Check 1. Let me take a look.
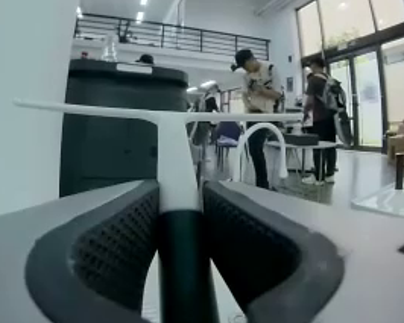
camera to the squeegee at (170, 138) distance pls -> 0.14 meters.
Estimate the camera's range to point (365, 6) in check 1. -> 3.93 meters.
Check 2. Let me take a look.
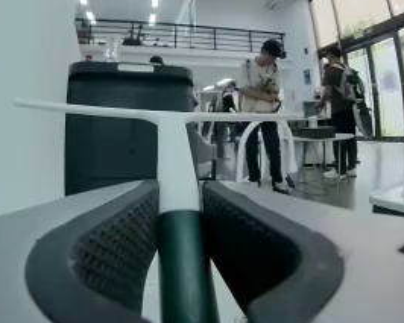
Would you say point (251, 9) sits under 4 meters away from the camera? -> No.
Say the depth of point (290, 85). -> 6.15 meters.
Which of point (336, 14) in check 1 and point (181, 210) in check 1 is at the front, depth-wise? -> Point (181, 210) in check 1.
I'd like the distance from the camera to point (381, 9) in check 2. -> 3.67 meters.
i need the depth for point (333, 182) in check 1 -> 3.01 meters.
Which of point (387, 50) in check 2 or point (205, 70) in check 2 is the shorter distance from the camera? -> Point (387, 50) in check 2.
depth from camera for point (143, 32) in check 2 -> 5.13 meters.
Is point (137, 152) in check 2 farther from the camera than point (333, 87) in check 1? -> No.
